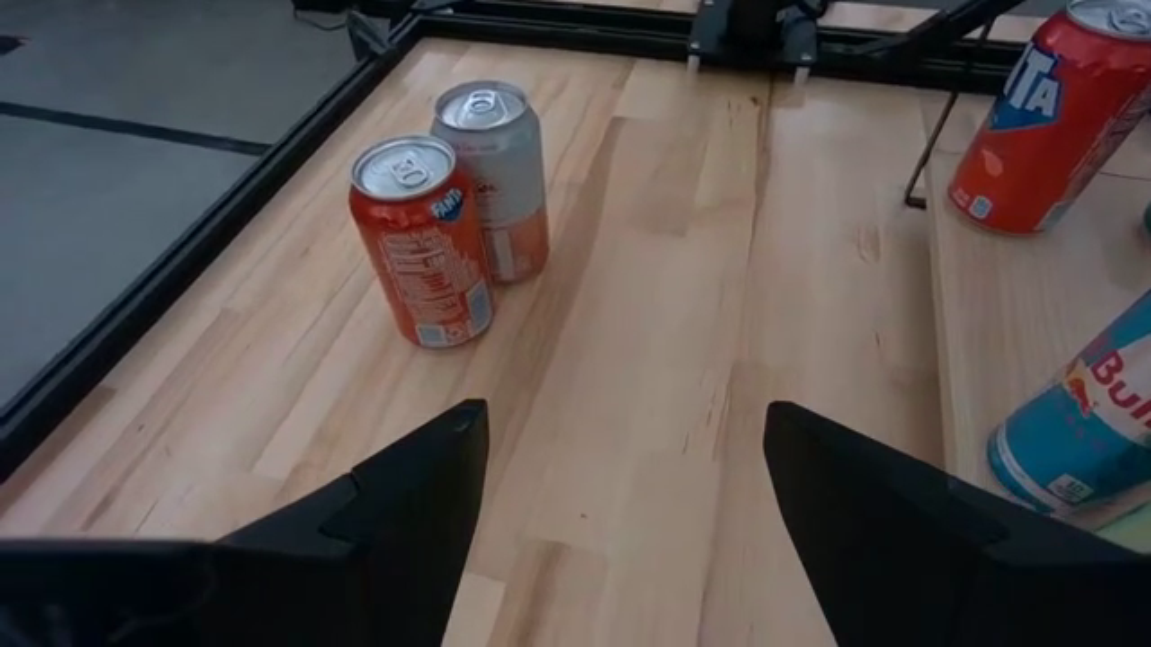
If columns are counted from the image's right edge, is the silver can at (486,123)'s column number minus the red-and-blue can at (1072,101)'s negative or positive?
Positive.

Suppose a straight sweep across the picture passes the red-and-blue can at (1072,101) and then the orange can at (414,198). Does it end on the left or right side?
Left.

